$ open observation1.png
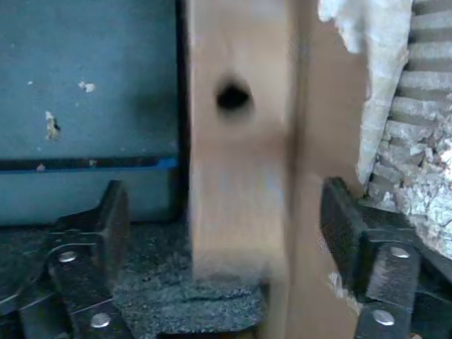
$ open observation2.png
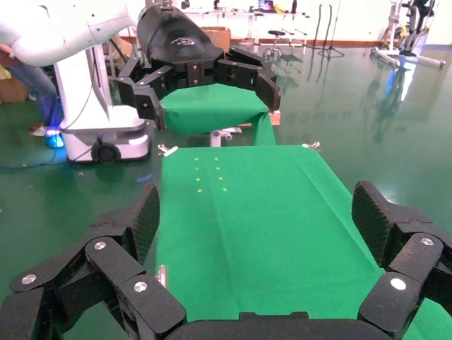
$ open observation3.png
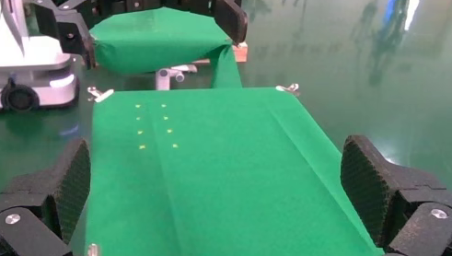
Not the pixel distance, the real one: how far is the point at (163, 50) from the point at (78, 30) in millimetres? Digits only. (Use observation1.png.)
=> 54
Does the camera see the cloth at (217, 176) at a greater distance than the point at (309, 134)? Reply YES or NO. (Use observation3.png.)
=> NO
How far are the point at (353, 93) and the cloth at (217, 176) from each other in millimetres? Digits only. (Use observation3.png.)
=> 1863
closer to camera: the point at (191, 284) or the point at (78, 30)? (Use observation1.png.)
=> point at (191, 284)
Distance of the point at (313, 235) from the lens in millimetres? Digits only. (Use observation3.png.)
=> 745
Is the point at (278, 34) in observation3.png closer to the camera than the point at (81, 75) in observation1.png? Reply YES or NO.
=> NO
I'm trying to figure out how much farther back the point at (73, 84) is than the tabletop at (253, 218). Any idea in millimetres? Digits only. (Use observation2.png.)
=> 1213
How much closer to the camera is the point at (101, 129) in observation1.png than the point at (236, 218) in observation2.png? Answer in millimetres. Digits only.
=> 560
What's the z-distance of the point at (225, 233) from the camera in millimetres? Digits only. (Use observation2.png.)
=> 800
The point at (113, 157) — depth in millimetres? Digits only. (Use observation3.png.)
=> 899
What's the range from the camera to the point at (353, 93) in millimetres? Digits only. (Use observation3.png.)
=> 2525
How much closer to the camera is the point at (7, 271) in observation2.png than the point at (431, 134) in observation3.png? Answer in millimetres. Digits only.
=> 700
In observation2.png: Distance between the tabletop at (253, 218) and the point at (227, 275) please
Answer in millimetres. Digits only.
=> 204
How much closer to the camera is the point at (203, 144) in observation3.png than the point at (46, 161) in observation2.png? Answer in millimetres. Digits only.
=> 1366
